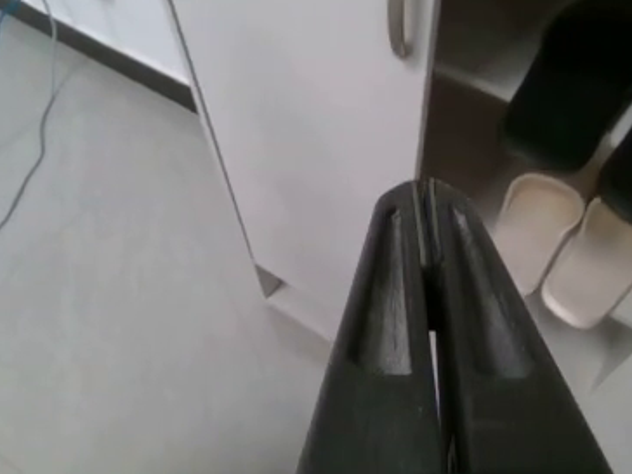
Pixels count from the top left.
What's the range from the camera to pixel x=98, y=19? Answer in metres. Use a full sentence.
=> Looking through the camera, pixel x=98, y=19 is about 1.417 metres away.
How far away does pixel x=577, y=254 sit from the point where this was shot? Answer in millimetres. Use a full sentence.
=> The camera sees pixel x=577, y=254 at a depth of 675 millimetres.
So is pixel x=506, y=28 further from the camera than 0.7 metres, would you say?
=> no
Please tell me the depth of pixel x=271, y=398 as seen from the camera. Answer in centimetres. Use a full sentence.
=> Pixel x=271, y=398 has a depth from the camera of 105.1 centimetres.
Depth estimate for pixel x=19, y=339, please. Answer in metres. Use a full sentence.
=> The distance between the lens and pixel x=19, y=339 is 1.174 metres.
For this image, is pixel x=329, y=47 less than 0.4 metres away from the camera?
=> no
